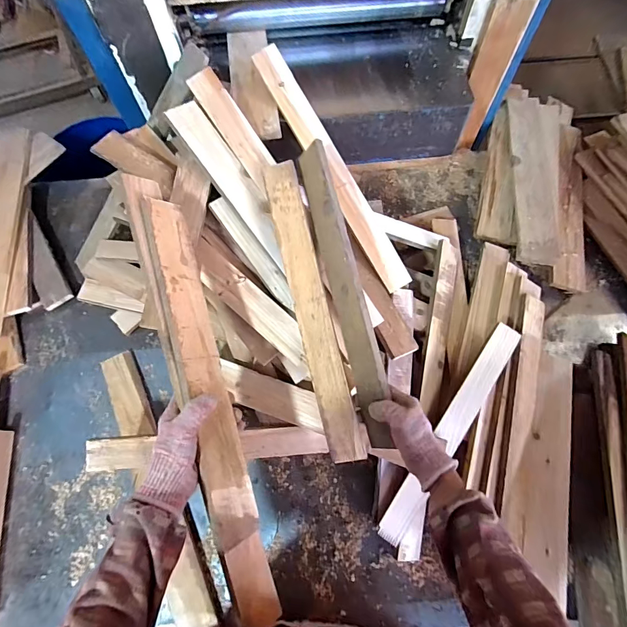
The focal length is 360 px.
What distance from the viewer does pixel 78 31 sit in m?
0.665

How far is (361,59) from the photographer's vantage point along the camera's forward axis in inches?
28.36

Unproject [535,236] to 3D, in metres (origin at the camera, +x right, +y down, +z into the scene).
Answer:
(0.484, -0.169, 0.793)

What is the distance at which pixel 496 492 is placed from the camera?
1.946 ft

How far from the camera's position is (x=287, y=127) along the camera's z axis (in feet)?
2.174

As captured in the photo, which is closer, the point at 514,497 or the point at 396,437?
the point at 396,437

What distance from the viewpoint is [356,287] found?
54.5 centimetres

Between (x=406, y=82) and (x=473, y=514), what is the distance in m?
0.726

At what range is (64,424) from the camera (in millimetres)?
710

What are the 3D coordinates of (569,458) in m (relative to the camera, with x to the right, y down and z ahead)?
(0.442, 0.251, 0.628)

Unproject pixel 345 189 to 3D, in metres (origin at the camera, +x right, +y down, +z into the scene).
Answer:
(0.057, -0.223, 0.656)

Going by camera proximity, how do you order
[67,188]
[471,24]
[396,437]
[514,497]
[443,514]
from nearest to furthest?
[443,514]
[396,437]
[514,497]
[471,24]
[67,188]

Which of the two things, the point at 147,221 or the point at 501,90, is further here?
the point at 501,90

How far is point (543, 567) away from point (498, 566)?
29.6 centimetres

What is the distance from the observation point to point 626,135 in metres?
0.802

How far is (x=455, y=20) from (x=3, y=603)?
132.9 cm

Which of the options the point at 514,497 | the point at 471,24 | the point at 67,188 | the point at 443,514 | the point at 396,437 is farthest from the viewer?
the point at 67,188

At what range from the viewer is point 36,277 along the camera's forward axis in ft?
2.637

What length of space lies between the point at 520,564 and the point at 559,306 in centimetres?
57.5

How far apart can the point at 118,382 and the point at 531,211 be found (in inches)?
37.30

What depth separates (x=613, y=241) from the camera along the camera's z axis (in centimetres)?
82.7

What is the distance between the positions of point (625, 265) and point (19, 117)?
2644 millimetres

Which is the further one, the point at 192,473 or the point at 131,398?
the point at 131,398
